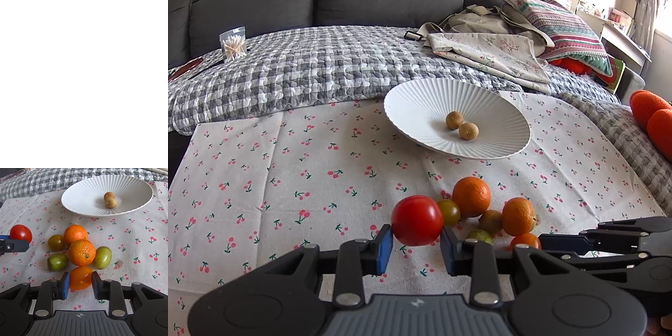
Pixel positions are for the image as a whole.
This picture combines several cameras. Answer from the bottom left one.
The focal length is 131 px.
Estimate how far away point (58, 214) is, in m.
0.321
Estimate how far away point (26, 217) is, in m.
0.360
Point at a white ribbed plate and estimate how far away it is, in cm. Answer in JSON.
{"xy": [80, 199], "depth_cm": 31.7}
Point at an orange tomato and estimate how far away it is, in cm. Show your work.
Pixel: (80, 277)
Edge pixels: (80, 290), (81, 266)
Span in the image = sqrt((81 - 80)^2 + (290 - 266)^2) = 24 px
True span ≈ 3.2 cm
Depth = focal length * true span / span in the image = 131 * 3.2 / 24 = 17.5 cm
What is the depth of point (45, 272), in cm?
20.6
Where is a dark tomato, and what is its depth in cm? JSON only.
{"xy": [55, 242], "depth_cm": 22.6}
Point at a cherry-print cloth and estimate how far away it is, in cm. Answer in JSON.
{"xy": [167, 234], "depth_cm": 20.3}
